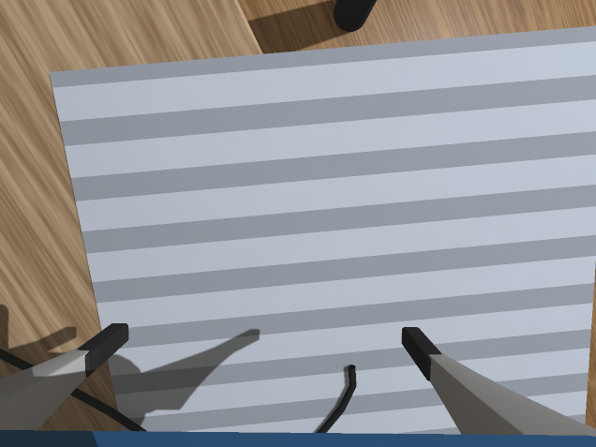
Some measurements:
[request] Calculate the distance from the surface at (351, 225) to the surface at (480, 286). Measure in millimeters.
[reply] ~94 millimeters
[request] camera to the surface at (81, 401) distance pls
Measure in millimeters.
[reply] ~227 millimeters
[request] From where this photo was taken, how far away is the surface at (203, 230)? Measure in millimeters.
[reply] ~208 millimeters
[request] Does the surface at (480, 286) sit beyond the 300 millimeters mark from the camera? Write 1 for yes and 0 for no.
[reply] 0
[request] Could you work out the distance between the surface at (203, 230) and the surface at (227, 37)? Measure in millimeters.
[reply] ~112 millimeters
